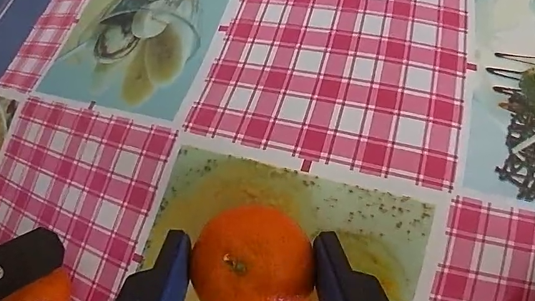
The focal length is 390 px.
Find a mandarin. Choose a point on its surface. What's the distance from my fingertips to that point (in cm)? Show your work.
Where the fingertips would meet: pixel (250, 245), depth ≈ 12.9 cm
Mandarin: pixel (252, 255), depth ≈ 10.4 cm
Ahead = object depth - fingertip depth = 10.4 - 12.9 = -2.5 cm
Right of the fingertips ≈ 0.0 cm
Down from the fingertips ≈ -0.4 cm
Distance = √(ahead² + right² + down²) = √((-2.5)² + 0.0² + (-0.4)²) = 2.5 cm
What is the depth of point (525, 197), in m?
0.127
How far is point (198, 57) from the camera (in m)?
0.198
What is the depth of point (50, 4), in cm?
26.9
